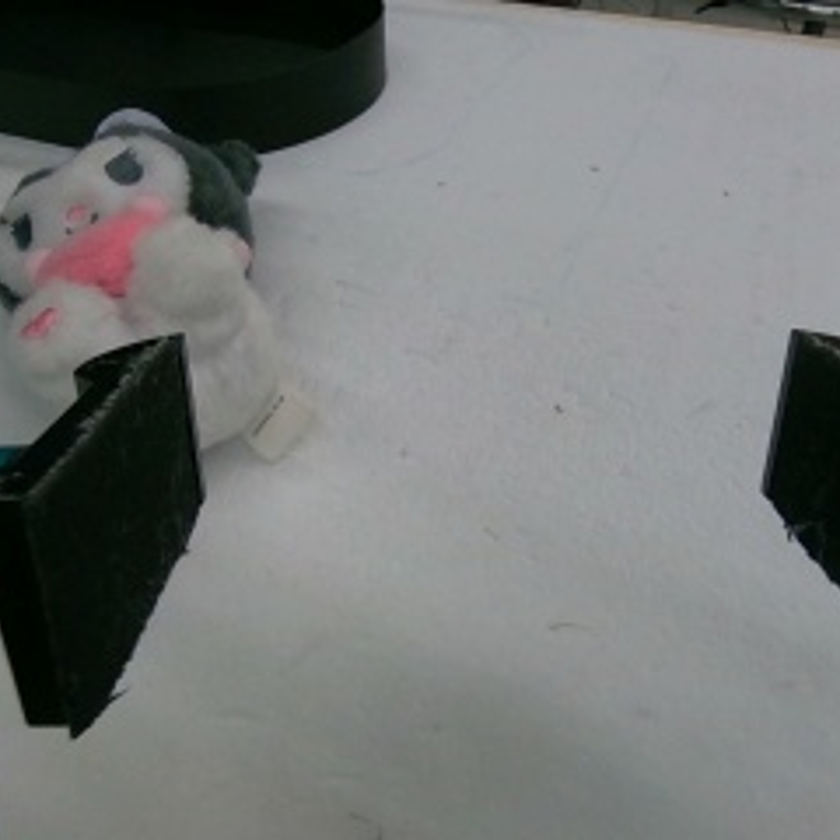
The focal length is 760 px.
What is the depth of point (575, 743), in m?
0.135
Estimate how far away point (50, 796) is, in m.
0.131
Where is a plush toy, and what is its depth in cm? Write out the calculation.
Position in the image: (120, 232)
Opposite edges: (11, 321), (245, 275)
Size in pixels = √((245 - 11)² + (321 - 275)²) = 238 px
Actual size ≈ 4.6 cm
Distance from the camera = focal length × actual size / size in pixels = 760 × 4.6 / 238 = 14.7 cm
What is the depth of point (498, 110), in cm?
32.5
